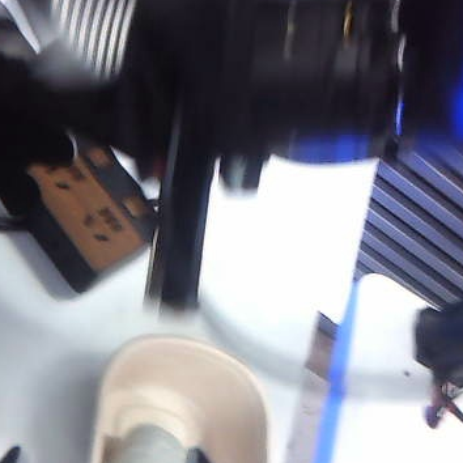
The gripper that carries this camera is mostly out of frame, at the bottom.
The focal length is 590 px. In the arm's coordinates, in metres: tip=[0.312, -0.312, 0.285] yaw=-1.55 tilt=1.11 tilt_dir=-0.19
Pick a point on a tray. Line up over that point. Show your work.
Tray: pixel (185, 408)
Where the gripper would land: below the picture
Error right in the picture ≈ 0.137 m
Error up in the picture ≈ 0.086 m
Picture right, in the arm's axes = (cos(yaw), sin(yaw)) = (cos(-1.55), sin(-1.55)) = (0.021, -1.000)
Picture up, in the arm's axes = (-sin(yaw), cos(yaw)) = (1.000, 0.021)
Move = error right × picture right + error up × picture up = 0.137 × (0.021, -1.000) + 0.086 × (1.000, 0.021) = (0.089, -0.135) m
New position = tip + move = (0.312, -0.312) + (0.089, -0.135) = (0.401, -0.447) m
Distance to move = √(0.089² + (-0.135)²) = 0.162 m
Lined up already (within 0.02 m)? 0.162 ≥ 0.02, so no
